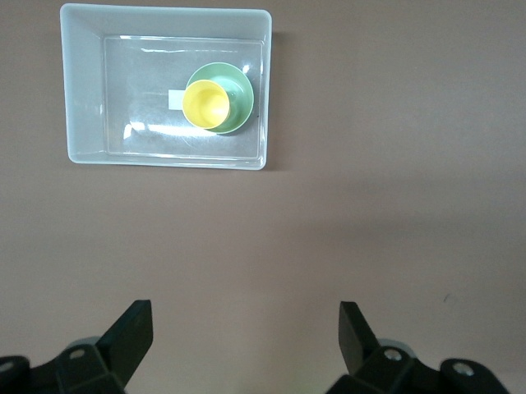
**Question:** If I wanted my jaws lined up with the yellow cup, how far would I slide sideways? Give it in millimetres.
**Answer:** Left by 89 mm

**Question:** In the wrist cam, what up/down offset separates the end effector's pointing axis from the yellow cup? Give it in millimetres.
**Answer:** Up by 197 mm

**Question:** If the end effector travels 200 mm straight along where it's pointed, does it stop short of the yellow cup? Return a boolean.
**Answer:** True

